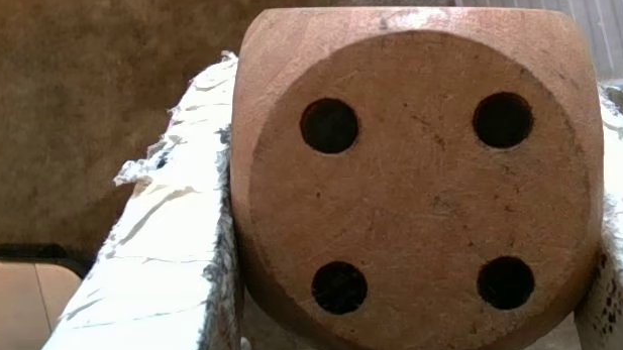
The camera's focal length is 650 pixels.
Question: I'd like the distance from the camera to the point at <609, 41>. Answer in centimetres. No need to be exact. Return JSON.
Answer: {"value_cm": 74}

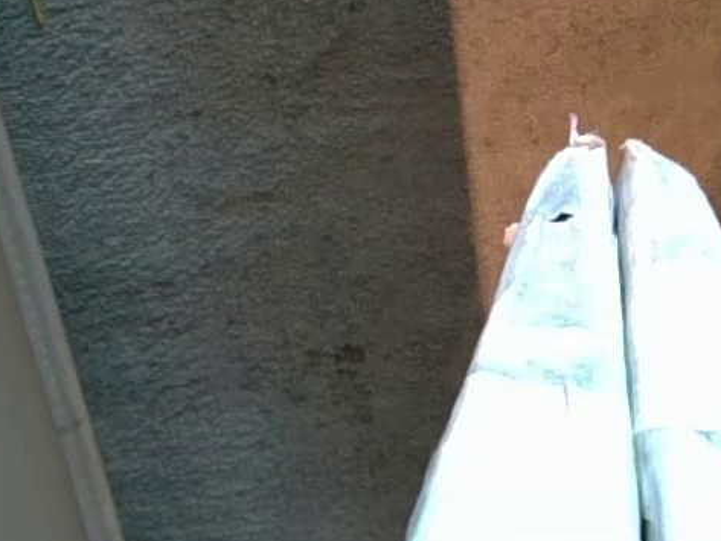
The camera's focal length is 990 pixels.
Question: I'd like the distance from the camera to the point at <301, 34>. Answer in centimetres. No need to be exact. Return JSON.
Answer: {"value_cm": 44}

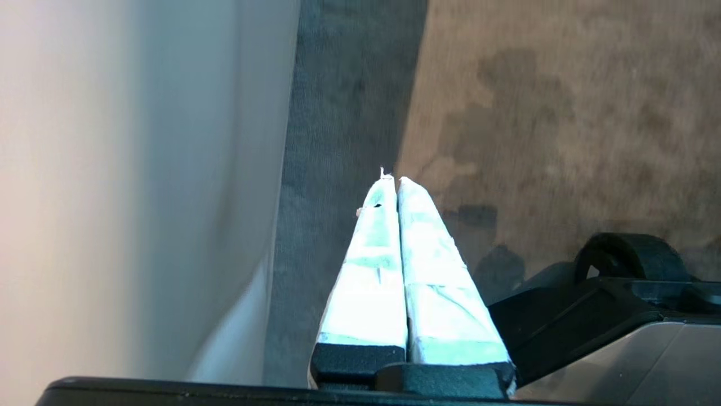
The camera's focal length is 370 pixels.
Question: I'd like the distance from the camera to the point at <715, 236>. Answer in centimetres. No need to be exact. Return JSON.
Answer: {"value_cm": 52}

